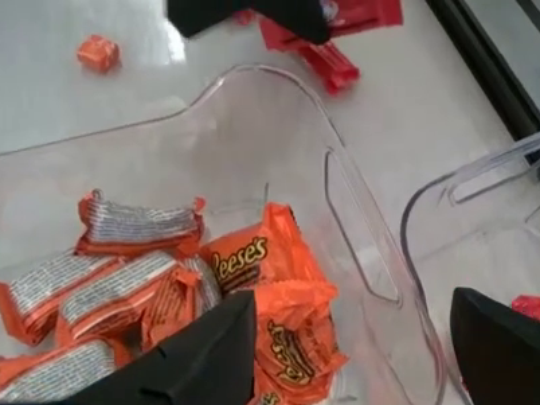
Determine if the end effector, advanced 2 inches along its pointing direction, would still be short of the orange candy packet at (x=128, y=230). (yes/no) Yes
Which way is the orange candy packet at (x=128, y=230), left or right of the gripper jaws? Left
